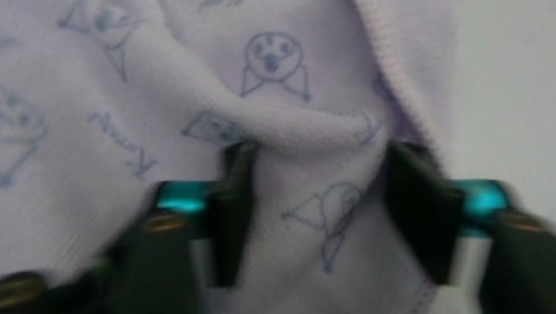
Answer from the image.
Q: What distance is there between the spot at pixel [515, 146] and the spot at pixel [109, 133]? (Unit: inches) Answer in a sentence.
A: That's roughly 6.4 inches.
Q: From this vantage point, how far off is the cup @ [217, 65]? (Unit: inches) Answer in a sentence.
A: I can't spot any cup.
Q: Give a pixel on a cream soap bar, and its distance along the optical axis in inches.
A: I can't tell, because I don't see any cream soap bar.
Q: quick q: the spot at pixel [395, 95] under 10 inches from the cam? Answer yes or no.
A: yes
